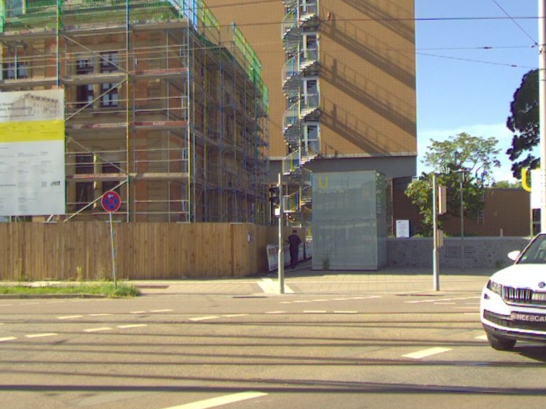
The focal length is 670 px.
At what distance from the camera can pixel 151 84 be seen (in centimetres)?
2790

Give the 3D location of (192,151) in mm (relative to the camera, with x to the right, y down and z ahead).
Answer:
(-3925, -2484, 32299)

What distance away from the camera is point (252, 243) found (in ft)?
87.6

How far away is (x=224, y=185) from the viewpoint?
33.2m

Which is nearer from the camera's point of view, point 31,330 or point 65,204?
point 31,330

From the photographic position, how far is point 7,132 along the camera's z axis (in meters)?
24.9

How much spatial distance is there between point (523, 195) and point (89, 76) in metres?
41.1

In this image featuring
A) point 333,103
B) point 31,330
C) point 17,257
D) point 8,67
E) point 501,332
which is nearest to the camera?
point 501,332

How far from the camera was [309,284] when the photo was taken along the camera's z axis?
71.1 feet

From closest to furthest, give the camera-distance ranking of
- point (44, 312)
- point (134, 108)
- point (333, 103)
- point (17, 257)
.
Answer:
1. point (44, 312)
2. point (17, 257)
3. point (134, 108)
4. point (333, 103)

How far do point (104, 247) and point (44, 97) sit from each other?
6.10 meters

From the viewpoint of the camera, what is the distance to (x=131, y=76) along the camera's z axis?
90.5 ft

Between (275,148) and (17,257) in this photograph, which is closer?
(17,257)

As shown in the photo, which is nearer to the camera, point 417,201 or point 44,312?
point 44,312

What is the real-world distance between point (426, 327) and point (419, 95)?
4547 cm

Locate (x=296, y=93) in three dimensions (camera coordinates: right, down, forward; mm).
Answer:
(1776, -8505, 53886)

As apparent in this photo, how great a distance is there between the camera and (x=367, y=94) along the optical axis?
178 ft

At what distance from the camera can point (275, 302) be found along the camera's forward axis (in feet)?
52.3

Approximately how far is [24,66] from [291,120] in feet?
87.4

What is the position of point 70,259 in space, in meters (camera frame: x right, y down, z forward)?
(-7.25, 1.90, 23.45)

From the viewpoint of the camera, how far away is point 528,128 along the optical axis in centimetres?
8015

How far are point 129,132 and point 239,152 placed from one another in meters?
9.96

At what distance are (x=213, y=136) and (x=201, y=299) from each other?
54.4ft
